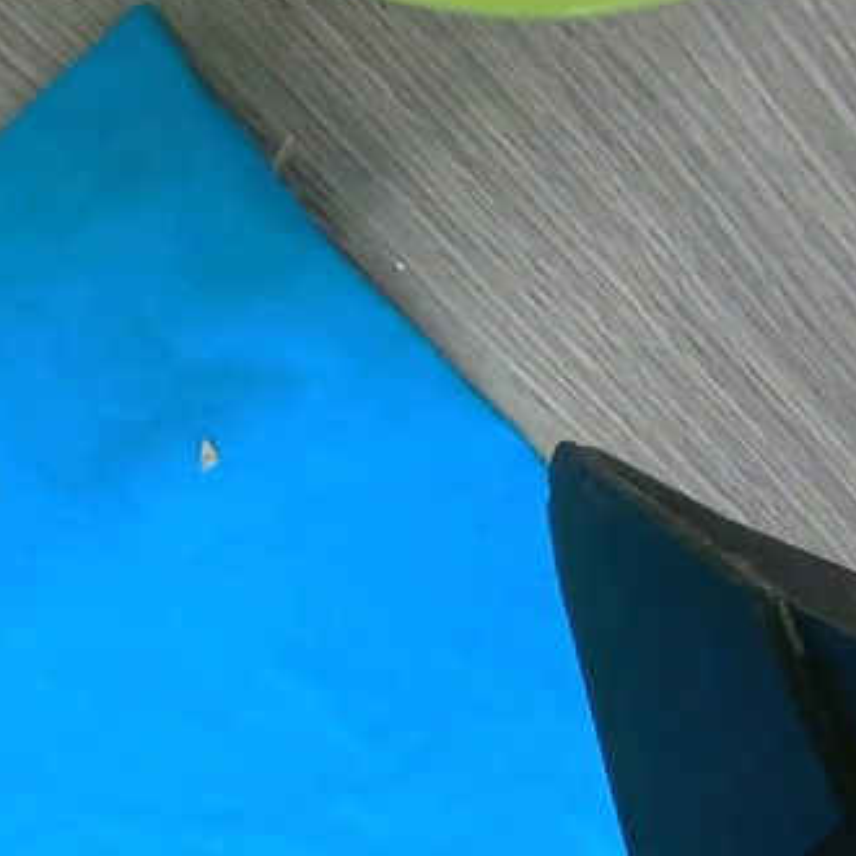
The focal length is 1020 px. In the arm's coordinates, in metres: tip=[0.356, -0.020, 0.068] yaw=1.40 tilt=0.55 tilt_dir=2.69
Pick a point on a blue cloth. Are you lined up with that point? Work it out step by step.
Blue cloth: at (265, 714)
Where the gripper would land: (221, 341)
Gap right in the picture ≈ 0.009 m
Gap up in the picture ≈ -0.094 m
Picture right, in the arm's axes = (cos(yaw), sin(yaw)) = (cos(1.40), sin(1.40)) = (0.170, 0.985)
Picture up, in the arm's axes = (-sin(yaw), cos(yaw)) = (-0.985, 0.170)
Move = gap right × picture right + gap up × picture up = 0.009 × (0.170, 0.985) + (-0.094) × (-0.985, 0.170) = (0.094, -0.007) m
Goal = tip + move = (0.356, -0.020) + (0.094, -0.007) = (0.450, -0.027) m
Length of the move = √(0.094² + (-0.007)²) = 0.094 m
Lined up (within 0.02 m)? 0.094 ≥ 0.02, so no
